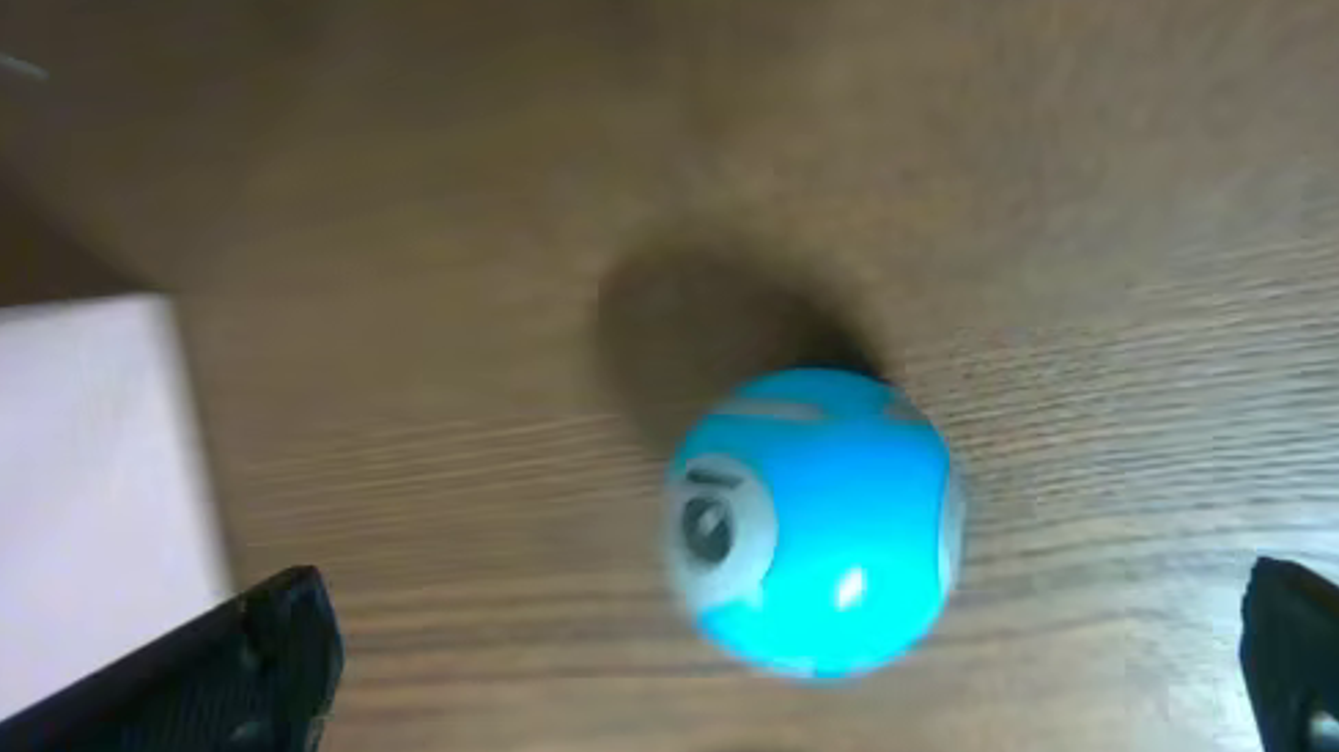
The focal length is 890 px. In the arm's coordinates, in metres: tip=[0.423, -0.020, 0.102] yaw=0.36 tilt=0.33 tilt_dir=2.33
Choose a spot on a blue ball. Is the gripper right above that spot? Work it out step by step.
Blue ball: at (813, 511)
Where the gripper would land: (813, 446)
Offset right in the image ≈ 0.000 m
Offset up in the image ≈ -0.011 m
Image right, in the arm's axes = (cos(yaw), sin(yaw)) = (cos(0.36), sin(0.36)) = (0.936, 0.352)
Image up, in the arm's axes = (-sin(yaw), cos(yaw)) = (-0.352, 0.936)
Move = offset right × image right + offset up × image up = 0.000 × (0.936, 0.352) + (-0.011) × (-0.352, 0.936) = (0.004, -0.010) m
New position = tip + move = (0.423, -0.020) + (0.004, -0.010) = (0.427, -0.030) m
Distance to move = √(0.004² + (-0.010)²) = 0.011 m
Lined up (within 0.02 m)? 0.011 < 0.02, so yes
